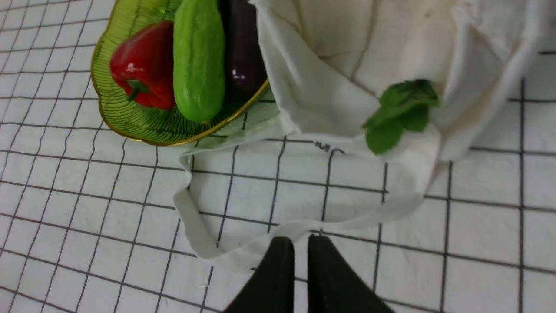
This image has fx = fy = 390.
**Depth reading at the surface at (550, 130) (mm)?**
I'd say 316 mm.

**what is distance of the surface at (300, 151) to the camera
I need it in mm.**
Looks like 381 mm.

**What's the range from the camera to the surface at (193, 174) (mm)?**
It's about 408 mm away.

